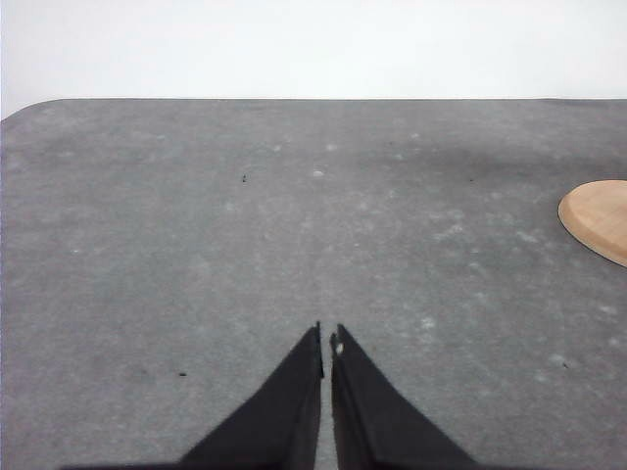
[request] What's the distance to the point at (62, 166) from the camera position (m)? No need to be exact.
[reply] 0.48 meters
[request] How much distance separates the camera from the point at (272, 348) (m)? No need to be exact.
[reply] 0.27 meters
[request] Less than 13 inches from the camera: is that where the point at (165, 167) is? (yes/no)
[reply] no
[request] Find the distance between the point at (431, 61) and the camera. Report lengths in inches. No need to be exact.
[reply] 27 inches
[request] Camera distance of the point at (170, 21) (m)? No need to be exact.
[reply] 0.64 meters
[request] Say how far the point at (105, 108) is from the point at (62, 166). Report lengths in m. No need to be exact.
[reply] 0.21 meters
